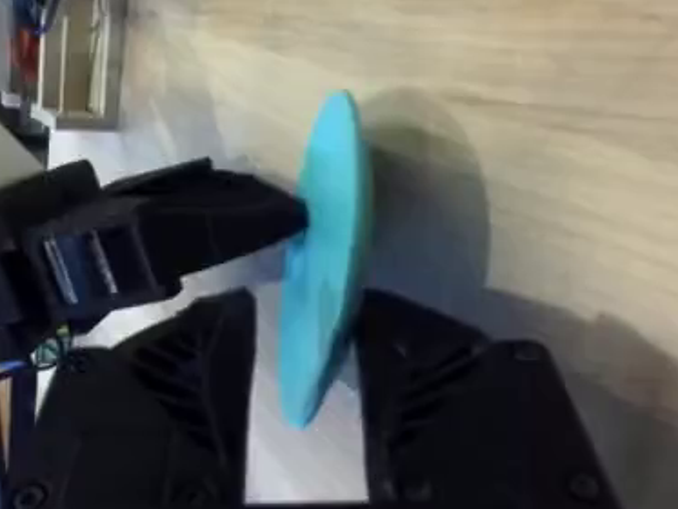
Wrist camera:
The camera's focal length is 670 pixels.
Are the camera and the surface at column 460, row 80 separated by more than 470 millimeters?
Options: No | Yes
No
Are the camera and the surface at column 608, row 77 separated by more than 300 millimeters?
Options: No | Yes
No
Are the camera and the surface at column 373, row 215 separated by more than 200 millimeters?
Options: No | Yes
Yes
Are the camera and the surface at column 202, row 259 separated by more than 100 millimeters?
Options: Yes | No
Yes
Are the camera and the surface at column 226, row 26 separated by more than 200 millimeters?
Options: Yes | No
Yes
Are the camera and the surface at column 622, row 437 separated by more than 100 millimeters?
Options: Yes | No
Yes
